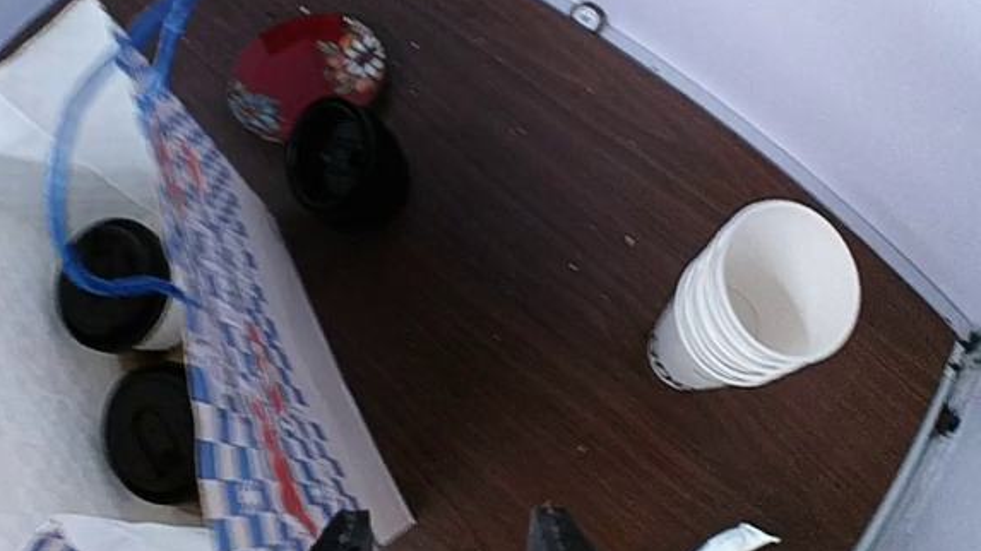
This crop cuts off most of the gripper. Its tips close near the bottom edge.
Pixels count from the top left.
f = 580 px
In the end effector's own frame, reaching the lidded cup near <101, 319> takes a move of 21 centimetres to the left, 9 centimetres down and 20 centimetres forward.
